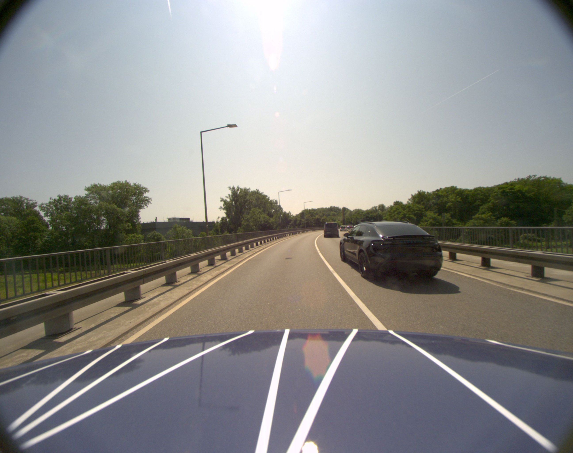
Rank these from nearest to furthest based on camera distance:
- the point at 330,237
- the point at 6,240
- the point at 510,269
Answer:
1. the point at 510,269
2. the point at 330,237
3. the point at 6,240

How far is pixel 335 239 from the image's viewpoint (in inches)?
963

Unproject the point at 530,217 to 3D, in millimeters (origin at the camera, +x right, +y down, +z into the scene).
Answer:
(86103, -4017, 71229)

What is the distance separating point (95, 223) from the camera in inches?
2983

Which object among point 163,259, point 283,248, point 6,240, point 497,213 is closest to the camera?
point 163,259

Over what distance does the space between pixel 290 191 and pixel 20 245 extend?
110 meters

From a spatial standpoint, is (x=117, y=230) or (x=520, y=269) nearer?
(x=520, y=269)

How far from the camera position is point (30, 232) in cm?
7952

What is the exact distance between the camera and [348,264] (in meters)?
7.33

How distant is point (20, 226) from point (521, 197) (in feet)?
619

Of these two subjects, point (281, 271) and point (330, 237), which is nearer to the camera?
point (281, 271)

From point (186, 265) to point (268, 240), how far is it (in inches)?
561

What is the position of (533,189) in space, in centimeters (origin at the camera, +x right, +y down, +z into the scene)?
(8966, -1408, 7325)

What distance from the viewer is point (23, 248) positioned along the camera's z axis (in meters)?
77.5

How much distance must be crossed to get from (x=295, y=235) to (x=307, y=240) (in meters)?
11.7

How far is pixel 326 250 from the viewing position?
1381 cm

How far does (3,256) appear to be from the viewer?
79684 millimetres

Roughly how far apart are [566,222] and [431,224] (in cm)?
3896

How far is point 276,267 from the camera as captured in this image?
27.6 feet

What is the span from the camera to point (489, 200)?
76186 mm

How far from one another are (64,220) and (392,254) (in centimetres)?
11714

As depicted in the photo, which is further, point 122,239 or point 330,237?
point 122,239

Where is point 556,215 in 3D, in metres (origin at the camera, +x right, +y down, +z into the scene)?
(100.52, -4.89, 75.24)
